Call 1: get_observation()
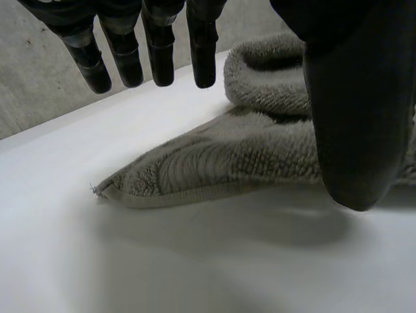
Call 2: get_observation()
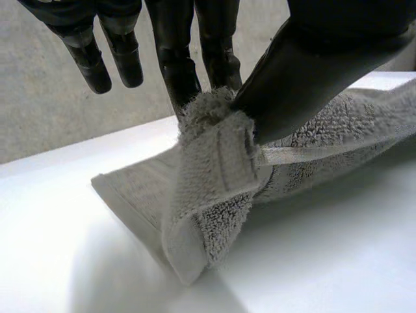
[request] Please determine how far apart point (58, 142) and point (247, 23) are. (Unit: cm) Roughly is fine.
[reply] 62
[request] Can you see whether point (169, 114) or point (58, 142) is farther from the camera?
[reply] point (169, 114)
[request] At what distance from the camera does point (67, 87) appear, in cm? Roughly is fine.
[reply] 60
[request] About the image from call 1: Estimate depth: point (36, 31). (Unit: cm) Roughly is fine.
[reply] 51
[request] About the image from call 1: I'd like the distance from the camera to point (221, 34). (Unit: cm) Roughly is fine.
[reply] 87
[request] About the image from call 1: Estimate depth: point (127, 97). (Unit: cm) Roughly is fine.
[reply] 59
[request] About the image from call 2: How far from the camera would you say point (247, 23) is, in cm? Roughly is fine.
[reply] 75
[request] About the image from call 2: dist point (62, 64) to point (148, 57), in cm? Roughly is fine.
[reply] 20
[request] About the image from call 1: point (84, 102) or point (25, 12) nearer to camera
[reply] point (25, 12)
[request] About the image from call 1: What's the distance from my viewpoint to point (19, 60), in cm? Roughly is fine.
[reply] 50
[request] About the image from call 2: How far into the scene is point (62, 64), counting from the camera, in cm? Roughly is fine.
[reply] 58
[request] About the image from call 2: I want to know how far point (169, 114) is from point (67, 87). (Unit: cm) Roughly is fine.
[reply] 26
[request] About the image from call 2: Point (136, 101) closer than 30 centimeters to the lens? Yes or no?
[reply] no
